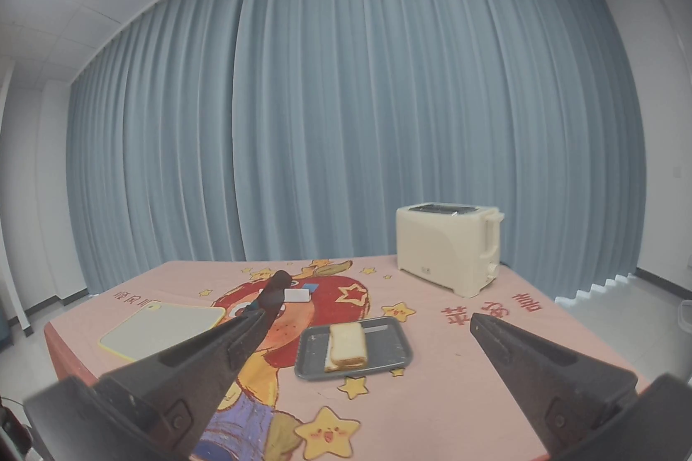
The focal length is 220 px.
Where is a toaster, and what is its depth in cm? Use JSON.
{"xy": [446, 246], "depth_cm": 40.8}
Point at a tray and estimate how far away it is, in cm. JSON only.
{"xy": [392, 357], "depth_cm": 25.7}
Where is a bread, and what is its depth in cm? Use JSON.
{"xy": [347, 345], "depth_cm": 26.4}
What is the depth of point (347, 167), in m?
1.12
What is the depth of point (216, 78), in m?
1.02
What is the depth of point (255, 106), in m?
1.09
